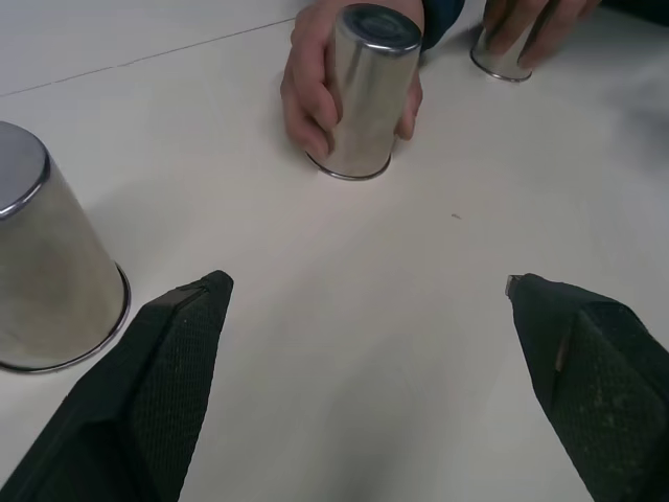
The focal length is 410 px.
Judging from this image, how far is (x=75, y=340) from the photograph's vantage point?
6.47 inches

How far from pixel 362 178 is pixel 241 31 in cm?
17.6

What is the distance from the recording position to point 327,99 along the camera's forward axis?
8.94 inches

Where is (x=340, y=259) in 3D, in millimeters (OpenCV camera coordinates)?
(3, 4, 223)

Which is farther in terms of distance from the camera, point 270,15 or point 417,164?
point 270,15

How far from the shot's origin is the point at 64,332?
0.158 m

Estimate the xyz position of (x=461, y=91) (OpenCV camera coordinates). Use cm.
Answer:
(10.6, -13.5, 34.2)

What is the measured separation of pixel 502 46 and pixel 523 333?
33.7cm

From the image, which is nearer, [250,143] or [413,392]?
[413,392]

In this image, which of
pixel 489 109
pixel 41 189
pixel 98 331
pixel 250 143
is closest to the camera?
pixel 41 189

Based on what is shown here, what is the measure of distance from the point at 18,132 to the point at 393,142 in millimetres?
196

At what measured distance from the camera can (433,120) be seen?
31.0 centimetres

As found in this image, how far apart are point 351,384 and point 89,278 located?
4.51 inches

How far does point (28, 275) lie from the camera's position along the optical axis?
13.3cm

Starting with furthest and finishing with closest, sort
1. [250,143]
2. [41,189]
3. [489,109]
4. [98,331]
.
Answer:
[489,109], [250,143], [98,331], [41,189]

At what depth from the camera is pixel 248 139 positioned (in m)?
0.264

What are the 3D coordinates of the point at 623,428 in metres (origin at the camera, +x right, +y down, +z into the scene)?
(0.044, 0.027, 0.062)

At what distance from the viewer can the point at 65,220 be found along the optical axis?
138 mm

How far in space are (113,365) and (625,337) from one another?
3.19 inches

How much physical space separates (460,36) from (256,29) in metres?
0.199

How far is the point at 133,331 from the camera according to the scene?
2.73 inches

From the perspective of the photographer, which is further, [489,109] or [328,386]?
[489,109]

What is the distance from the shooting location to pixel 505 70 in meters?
0.362
